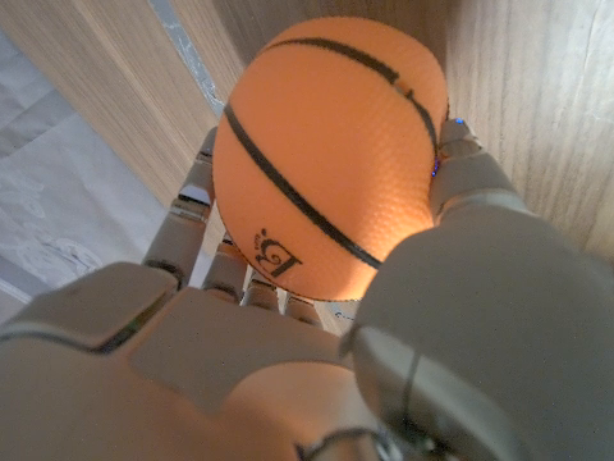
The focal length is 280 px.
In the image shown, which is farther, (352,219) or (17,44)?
(17,44)

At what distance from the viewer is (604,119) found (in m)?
0.14

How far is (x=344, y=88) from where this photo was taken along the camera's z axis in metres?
0.09

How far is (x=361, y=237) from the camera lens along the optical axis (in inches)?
3.73

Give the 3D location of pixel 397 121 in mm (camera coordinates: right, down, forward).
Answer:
(28, -31, 92)

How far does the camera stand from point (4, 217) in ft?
1.04

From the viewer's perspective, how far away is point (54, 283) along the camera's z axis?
35.8 cm

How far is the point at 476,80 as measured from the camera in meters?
0.15

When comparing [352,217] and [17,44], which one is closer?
[352,217]

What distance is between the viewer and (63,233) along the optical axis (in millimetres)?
365

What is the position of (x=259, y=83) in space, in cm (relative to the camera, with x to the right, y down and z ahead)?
(-1.7, -4.7, 10.0)

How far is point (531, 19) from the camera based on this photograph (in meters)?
0.13

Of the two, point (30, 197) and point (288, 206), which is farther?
point (30, 197)

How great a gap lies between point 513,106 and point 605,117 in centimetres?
3.7

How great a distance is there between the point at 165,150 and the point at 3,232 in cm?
20.8

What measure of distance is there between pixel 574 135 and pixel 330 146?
0.474 feet

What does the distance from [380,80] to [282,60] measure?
0.03m

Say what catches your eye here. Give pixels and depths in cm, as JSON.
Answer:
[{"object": "ball", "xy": [324, 153], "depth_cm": 9.2}]
